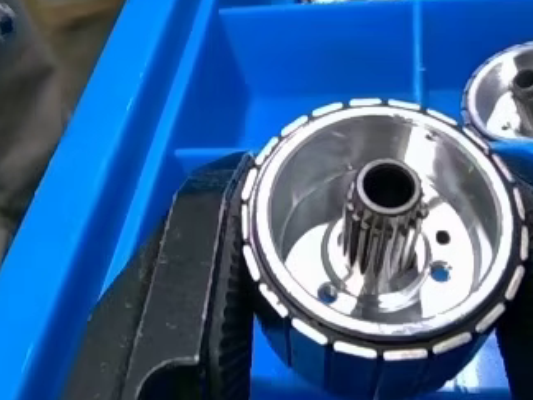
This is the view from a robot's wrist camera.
(1) Could you tell me whether the metal roller located at (387, 237) would fit into a gap 5 centimetres wide?
[A] Yes
[B] No
Solution: [A]
(2) how far away is the metal roller located at (387, 237) from the camera in this shot
[A] 2.2 centimetres
[B] 4.9 centimetres
[C] 7.4 centimetres
[D] 3.3 centimetres
Solution: [C]
